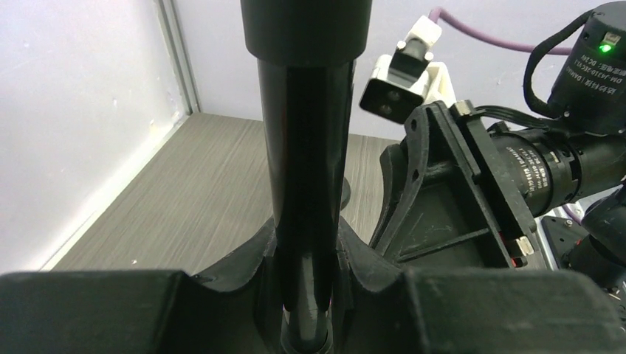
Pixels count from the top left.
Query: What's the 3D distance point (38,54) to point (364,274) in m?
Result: Close to 0.529 m.
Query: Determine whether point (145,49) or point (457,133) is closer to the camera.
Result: Point (457,133), it seems.
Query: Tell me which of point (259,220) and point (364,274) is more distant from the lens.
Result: Point (259,220) sits farther back.
